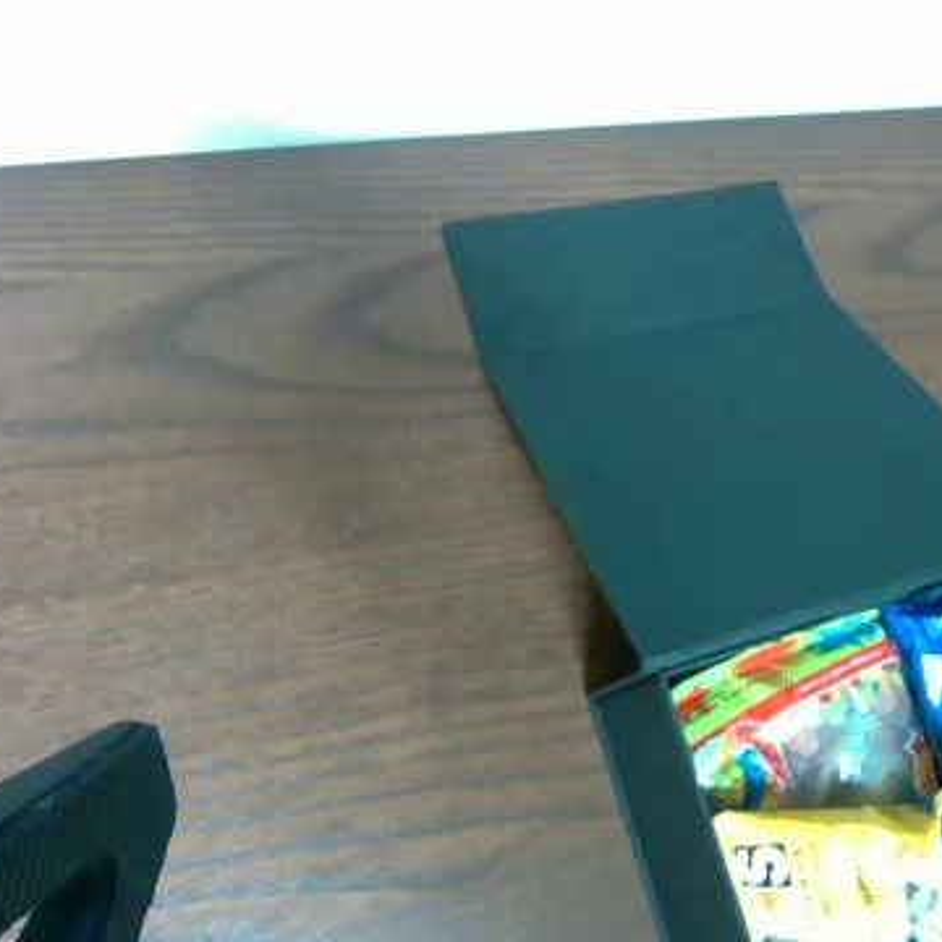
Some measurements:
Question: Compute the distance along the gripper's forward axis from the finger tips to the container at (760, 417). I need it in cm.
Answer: Roughly 29 cm.

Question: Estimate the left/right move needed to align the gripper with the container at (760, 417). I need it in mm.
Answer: About 95 mm to the right, I think.

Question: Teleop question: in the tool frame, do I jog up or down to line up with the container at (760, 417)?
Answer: Move the gripper down.

